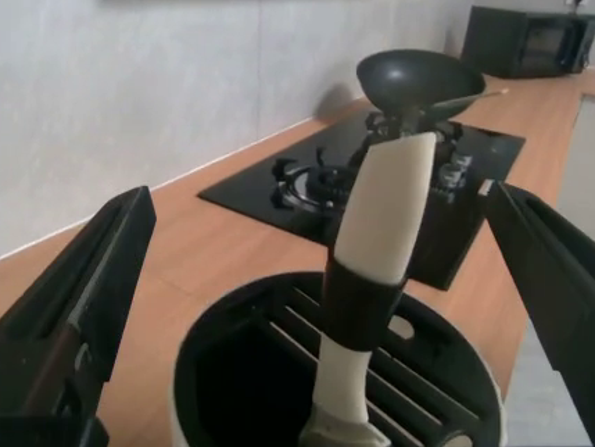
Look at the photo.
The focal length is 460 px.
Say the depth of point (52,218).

about 657 millimeters

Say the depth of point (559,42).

about 1671 millimeters

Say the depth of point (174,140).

about 821 millimeters

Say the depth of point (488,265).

about 601 millimeters

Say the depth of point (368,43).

about 1278 millimeters

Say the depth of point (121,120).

about 711 millimeters

